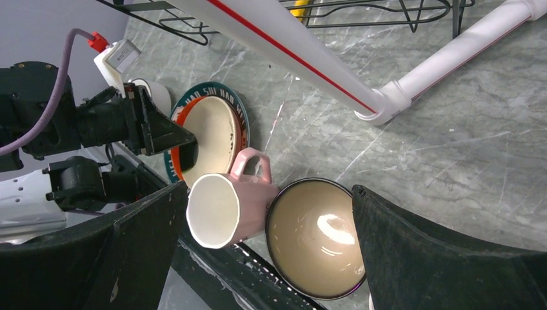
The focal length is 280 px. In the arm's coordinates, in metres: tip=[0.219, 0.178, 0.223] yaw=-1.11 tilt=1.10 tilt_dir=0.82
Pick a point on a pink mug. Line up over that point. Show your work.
Pink mug: pixel (226, 206)
Spot straight below the gripper: (377, 188)
Gap right in the picture ≈ -0.160 m
Gap up in the picture ≈ -0.023 m
Picture right, in the arm's axes = (cos(yaw), sin(yaw)) = (cos(-1.11), sin(-1.11)) = (0.445, -0.896)
Picture up, in the arm's axes = (-sin(yaw), cos(yaw)) = (0.896, 0.445)
Move = gap right × picture right + gap up × picture up = -0.160 × (0.445, -0.896) + (-0.023) × (0.896, 0.445) = (-0.092, 0.133) m
Target = tip + move = (0.219, 0.178) + (-0.092, 0.133) = (0.127, 0.311) m
Length of the move = √((-0.092)² + 0.133²) = 0.162 m
Lined up already (within 0.02 m)? 0.162 ≥ 0.02, so no
